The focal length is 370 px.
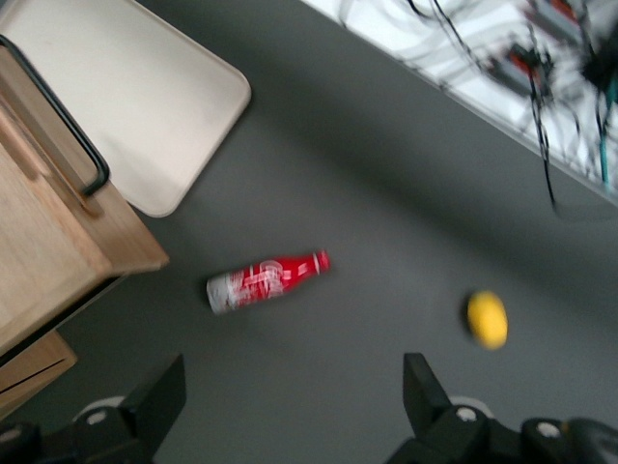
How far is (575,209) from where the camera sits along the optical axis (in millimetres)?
636

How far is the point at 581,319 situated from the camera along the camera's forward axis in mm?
642

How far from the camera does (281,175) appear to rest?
23.84 inches

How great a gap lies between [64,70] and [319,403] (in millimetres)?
674

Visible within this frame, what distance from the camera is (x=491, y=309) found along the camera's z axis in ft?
1.952

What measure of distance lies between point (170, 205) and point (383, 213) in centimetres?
34.7

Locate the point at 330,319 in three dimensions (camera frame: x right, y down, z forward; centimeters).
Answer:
(2.9, 14.4, 61.7)

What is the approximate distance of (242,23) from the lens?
1.950 ft

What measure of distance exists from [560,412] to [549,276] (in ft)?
0.785

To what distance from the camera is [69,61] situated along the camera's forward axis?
57.8 cm

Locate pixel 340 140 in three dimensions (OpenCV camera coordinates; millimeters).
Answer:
(44, -151, 610)

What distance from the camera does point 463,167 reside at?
62.4 cm

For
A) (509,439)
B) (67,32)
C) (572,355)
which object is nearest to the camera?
(509,439)

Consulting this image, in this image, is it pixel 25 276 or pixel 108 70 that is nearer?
pixel 25 276

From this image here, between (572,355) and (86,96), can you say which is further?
(572,355)

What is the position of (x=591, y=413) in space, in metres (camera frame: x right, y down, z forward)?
(0.488, 0.317, 0.647)

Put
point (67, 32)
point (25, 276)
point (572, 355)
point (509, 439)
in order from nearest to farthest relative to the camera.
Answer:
point (509, 439), point (25, 276), point (67, 32), point (572, 355)

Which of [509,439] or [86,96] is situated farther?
[86,96]

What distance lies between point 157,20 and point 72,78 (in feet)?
0.531

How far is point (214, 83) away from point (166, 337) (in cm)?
41.8

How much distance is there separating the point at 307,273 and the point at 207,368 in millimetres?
232

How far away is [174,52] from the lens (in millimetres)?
588

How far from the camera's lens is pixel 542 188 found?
632 mm
